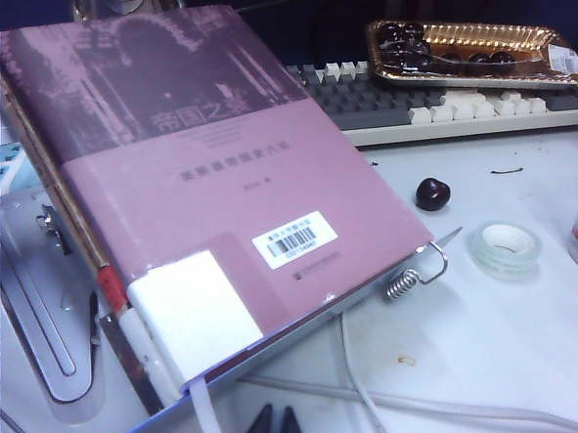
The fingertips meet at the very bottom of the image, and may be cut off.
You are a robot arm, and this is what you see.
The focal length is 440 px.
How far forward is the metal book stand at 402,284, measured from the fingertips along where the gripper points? Roughly 6.3 in
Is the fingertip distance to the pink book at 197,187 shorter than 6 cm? No
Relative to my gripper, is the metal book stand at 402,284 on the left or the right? Right
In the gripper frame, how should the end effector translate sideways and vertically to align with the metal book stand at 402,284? 2.3 in to the right / 3.1 in down
